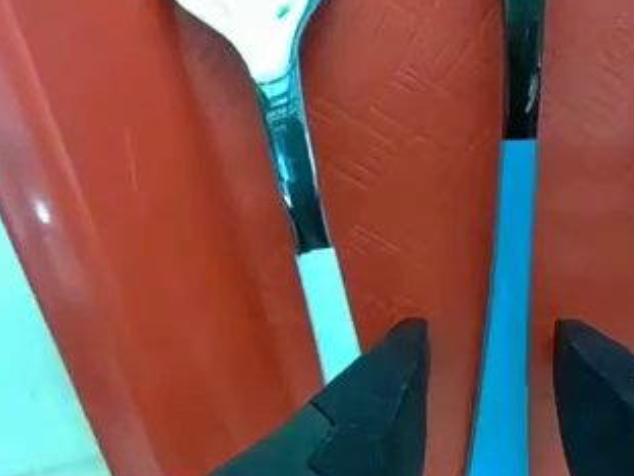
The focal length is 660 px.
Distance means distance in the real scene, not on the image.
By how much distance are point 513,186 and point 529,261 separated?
0.042 feet

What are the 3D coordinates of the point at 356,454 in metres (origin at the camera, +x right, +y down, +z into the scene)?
(0.004, 0.021, 0.063)

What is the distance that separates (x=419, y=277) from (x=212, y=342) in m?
0.034

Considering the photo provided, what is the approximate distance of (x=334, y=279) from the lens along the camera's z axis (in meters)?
0.104

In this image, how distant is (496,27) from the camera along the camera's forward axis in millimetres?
94

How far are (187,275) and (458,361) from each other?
1.78 inches

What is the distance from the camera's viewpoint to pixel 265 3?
0.095 m

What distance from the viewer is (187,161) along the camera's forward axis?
0.342 feet

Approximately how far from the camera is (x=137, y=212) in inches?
3.99

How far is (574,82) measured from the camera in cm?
9.5

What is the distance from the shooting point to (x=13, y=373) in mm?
114

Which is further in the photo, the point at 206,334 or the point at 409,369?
the point at 206,334

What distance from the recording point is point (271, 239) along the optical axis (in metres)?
0.107

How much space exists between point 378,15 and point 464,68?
0.015 meters

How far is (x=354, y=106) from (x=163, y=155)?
0.095ft

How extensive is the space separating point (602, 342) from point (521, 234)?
0.021m

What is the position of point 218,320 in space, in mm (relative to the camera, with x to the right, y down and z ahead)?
(-15, 13, 107)

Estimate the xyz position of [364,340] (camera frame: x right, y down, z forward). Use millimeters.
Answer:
(8, 17, 109)

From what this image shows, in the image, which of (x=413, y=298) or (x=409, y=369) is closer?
(x=409, y=369)

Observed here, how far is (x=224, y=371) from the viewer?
0.353ft
